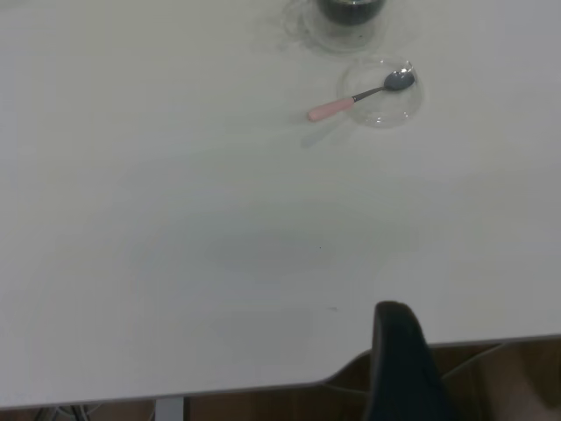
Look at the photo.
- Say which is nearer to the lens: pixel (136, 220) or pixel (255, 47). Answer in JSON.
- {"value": "pixel (136, 220)"}
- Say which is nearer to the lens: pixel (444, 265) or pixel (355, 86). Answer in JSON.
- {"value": "pixel (444, 265)"}
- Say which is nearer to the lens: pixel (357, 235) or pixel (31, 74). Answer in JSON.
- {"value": "pixel (357, 235)"}
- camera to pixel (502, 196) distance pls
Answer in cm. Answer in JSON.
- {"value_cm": 52.2}
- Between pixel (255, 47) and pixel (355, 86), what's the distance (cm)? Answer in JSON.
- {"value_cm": 12.1}
